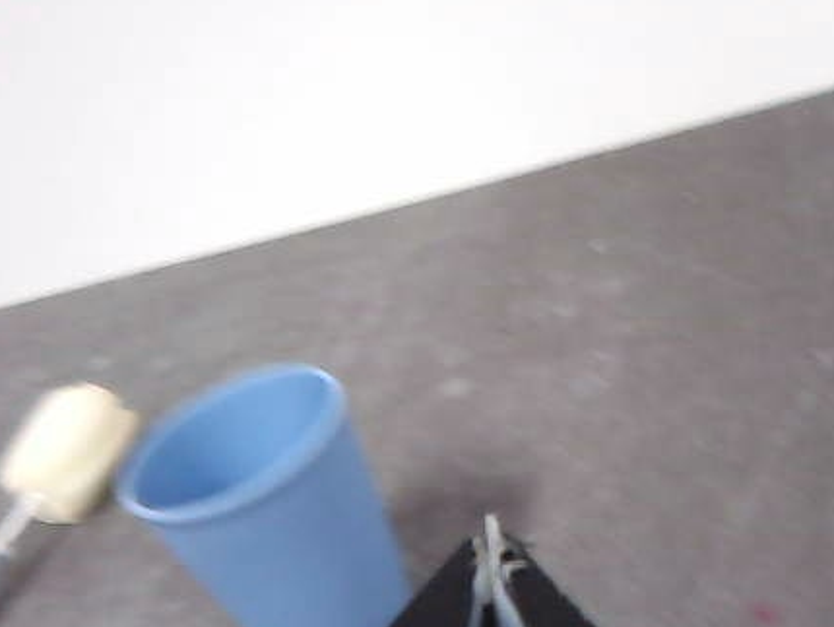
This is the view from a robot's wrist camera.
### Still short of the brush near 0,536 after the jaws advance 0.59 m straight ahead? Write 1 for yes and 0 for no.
0

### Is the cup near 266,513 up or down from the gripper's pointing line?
down

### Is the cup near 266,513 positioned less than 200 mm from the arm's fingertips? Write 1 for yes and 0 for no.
1

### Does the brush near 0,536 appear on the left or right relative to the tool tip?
left

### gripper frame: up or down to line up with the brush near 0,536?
down

